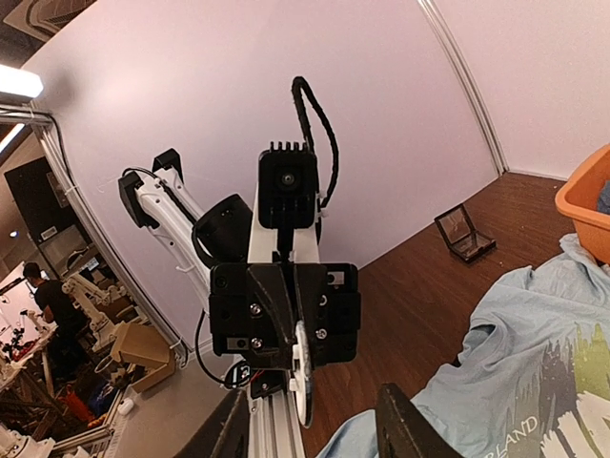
The light blue printed T-shirt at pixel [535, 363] lies ahead of the gripper tips, along the gripper axis, by 14.2cm.
Laterally, the light blue printed T-shirt lies away from the gripper tips by 26.2cm right.
